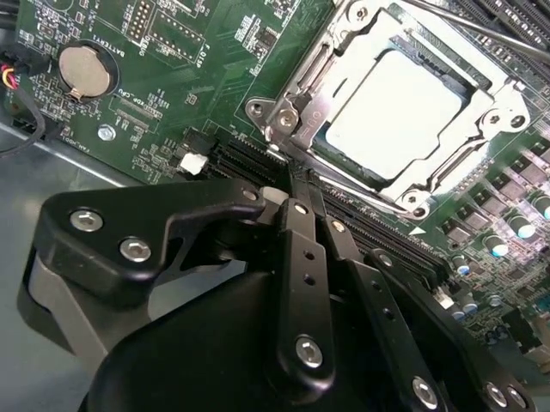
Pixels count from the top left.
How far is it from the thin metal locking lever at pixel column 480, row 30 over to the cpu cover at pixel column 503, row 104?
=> roughly 1.2 inches
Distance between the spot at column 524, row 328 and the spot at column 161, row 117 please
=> roughly 8.9 inches
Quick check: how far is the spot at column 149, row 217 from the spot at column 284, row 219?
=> roughly 1.7 inches
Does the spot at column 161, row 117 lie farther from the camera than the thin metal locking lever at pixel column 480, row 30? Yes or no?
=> yes
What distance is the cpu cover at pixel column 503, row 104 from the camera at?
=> roughly 5.3 inches
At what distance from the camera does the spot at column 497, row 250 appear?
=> roughly 6.6 inches
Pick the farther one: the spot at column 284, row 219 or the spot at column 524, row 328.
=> the spot at column 524, row 328
